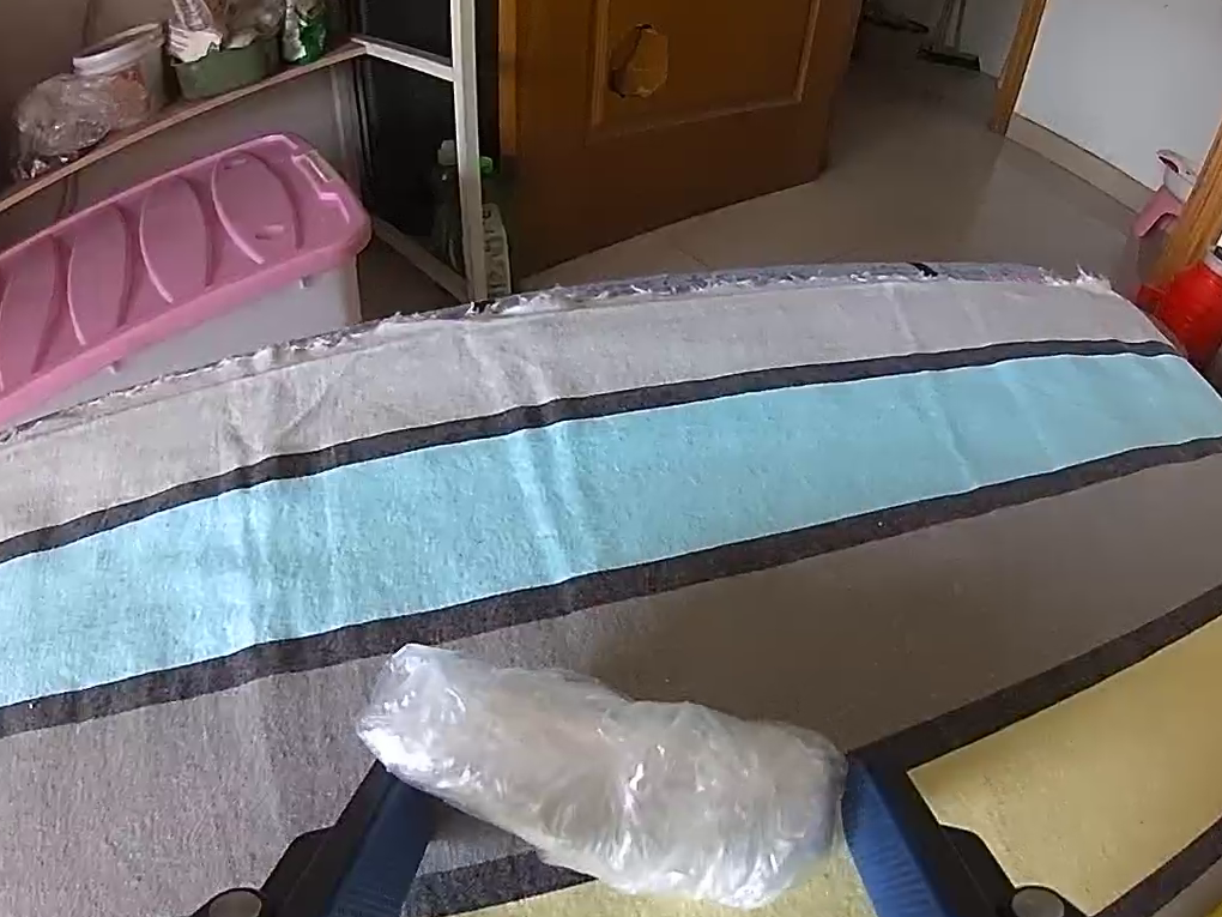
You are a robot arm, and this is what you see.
**Question:** Is the width of the white tissue wad at pixel (640, 795) above 10 millimetres? Yes or no?
**Answer:** Yes.

**Question:** which one is more distant the pink bin at pixel (247, 222) or the white tissue wad at pixel (640, 795)
Answer in a sentence.
**Answer:** The farther one is the pink bin.

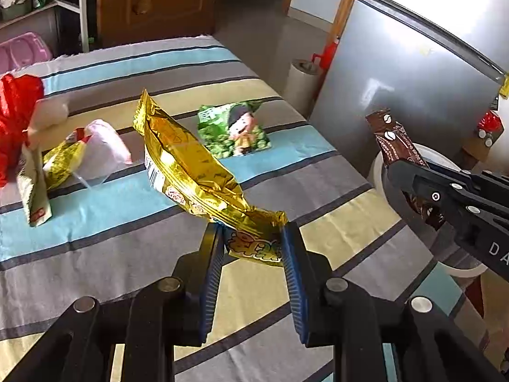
**Question:** Is the width of the green wrapper at pixel (230, 131) above 80 millimetres? Yes or no?
**Answer:** No.

**Question:** which one is more distant the gold snack wrapper at pixel (182, 168) or the green wrapper at pixel (230, 131)
Answer in a sentence.
**Answer:** The farther one is the green wrapper.

